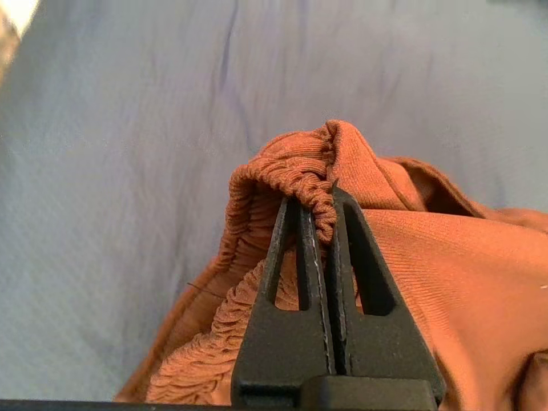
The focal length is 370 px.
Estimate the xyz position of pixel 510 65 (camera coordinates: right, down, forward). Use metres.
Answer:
(0.363, -0.215, 0.560)

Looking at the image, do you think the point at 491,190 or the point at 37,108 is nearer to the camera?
the point at 37,108

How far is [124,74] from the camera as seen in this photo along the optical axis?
0.343 metres

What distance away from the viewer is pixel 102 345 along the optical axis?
296 millimetres

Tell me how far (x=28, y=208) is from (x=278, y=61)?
0.908ft

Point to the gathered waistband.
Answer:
[290, 172]

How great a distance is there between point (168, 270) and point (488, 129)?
0.462 metres

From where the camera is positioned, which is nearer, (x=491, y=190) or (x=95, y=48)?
(x=95, y=48)

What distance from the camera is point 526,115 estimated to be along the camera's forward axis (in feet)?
1.807

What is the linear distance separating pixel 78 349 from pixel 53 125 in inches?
7.19

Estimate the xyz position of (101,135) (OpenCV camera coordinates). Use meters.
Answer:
(-0.148, -0.061, 0.325)

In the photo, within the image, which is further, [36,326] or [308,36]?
[308,36]

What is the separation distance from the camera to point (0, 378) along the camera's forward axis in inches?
10.66

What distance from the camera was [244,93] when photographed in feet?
1.257

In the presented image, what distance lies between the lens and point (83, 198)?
311 millimetres

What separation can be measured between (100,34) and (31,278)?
0.728ft

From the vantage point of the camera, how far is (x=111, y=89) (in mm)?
337

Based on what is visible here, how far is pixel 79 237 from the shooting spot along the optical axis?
305mm
